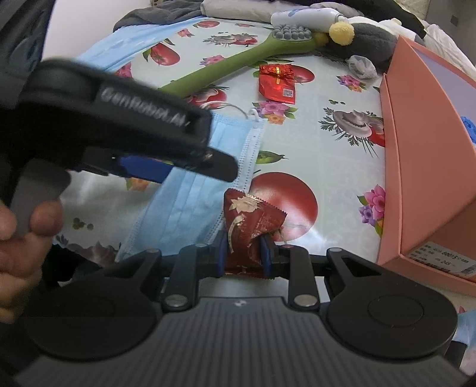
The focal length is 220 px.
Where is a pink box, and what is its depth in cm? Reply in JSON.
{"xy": [422, 167], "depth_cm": 13.3}
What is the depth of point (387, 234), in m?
0.161
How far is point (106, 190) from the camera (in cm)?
20.7
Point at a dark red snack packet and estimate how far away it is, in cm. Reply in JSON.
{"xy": [248, 223], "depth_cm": 13.8}
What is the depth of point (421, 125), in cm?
14.8
